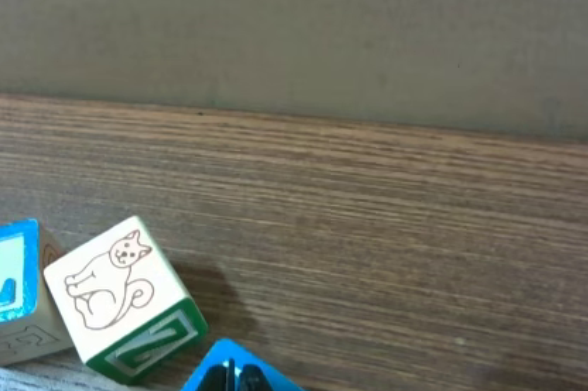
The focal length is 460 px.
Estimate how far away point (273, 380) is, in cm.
10.1
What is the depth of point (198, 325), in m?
0.134
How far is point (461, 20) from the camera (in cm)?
13.8
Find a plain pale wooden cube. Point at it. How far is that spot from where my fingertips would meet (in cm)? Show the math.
Where the fingertips would meet: pixel (234, 387), depth ≈ 9.5 cm
Plain pale wooden cube: pixel (132, 316), depth ≈ 11.6 cm
Forward = object depth − fingertip depth = 11.6 − 9.5 = 2.1 cm
Right of the fingertips ≈ -2.6 cm
Down from the fingertips ≈ -1.0 cm
Distance = √(forward² + right² + down²) = √(2.1² + (-2.6)² + (-1.0)²) = 3.5 cm
